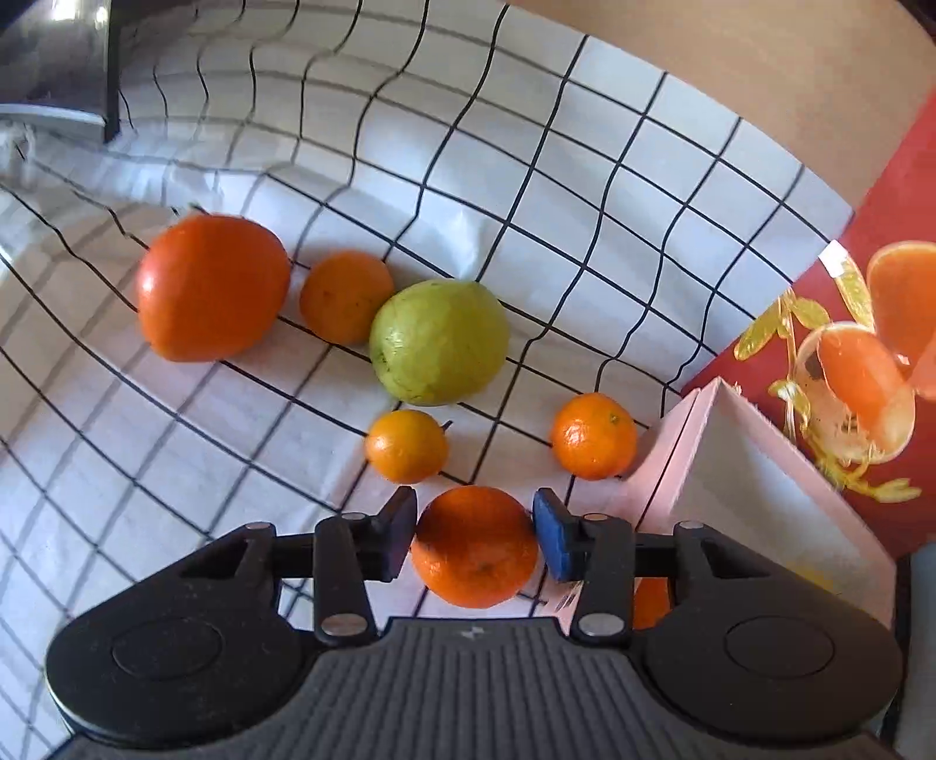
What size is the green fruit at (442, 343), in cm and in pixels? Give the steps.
True size ≈ 6.2 cm
Endpoints: (370, 343), (507, 343)
Apparent size = 507 − 370 = 137 px
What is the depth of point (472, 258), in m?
0.219
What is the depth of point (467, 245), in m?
0.217
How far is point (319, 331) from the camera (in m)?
0.209
